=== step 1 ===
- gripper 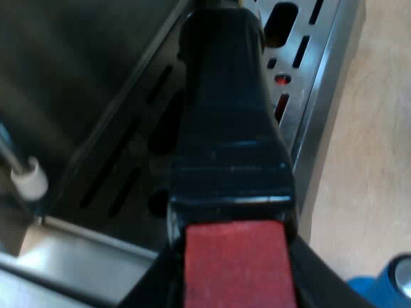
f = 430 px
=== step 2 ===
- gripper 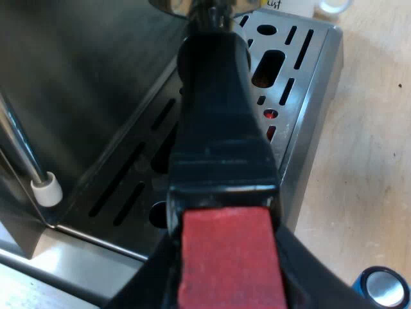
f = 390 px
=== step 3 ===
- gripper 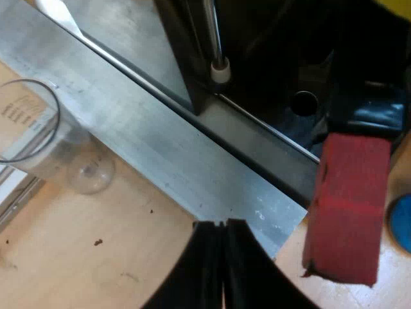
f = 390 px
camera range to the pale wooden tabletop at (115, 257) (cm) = 31.1
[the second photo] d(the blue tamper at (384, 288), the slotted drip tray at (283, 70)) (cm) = 19.6
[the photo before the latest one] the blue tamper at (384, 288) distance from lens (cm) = 19.0
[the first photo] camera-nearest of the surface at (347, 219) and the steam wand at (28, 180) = steam wand at (28, 180)
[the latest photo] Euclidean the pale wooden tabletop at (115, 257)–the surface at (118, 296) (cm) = 2.9
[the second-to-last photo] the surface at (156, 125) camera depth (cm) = 28.1
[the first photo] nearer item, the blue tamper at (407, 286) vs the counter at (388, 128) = blue tamper
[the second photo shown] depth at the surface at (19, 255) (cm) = 21.4
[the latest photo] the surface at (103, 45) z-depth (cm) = 30.6
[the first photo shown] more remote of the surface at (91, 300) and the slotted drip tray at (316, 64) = slotted drip tray at (316, 64)
